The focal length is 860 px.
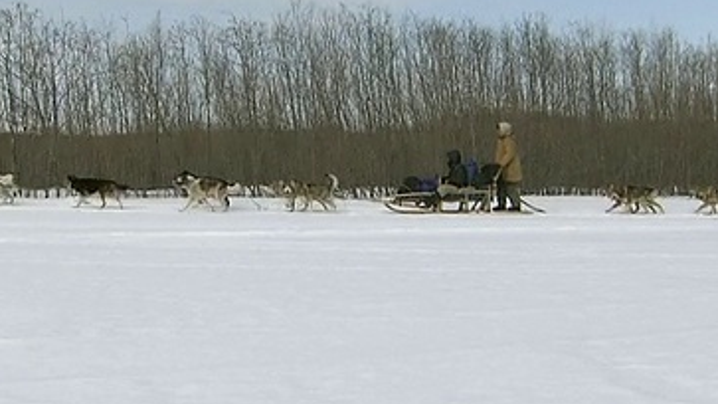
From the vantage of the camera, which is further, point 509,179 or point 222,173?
point 222,173

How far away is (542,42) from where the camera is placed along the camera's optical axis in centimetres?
2565

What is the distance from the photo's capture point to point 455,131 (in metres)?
23.2

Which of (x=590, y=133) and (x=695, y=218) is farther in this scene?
(x=590, y=133)

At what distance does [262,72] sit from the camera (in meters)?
22.8

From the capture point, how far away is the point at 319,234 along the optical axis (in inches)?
426

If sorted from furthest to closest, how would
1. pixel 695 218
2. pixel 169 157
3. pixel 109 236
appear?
pixel 169 157, pixel 695 218, pixel 109 236

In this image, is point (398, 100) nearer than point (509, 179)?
No

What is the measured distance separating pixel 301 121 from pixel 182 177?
18.2 ft

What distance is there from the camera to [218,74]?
22103 mm

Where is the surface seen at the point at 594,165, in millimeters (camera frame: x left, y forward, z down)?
(-6283, 22727, -975)

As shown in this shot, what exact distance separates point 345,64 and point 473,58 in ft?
12.8

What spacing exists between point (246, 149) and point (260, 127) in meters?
0.75

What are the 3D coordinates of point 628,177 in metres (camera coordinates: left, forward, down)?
(-7.17, 22.68, -0.66)

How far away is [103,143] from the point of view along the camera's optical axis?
20.3 metres

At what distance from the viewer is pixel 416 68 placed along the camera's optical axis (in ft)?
79.6

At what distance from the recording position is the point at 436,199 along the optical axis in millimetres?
15180

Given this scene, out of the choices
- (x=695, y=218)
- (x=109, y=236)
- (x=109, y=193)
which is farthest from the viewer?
(x=109, y=193)

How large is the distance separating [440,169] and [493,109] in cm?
297

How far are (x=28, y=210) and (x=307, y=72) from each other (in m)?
9.74

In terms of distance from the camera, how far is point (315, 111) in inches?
900

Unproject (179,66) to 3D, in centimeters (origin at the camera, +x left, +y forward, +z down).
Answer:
(447, 2132, -337)

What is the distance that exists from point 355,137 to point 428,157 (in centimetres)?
199
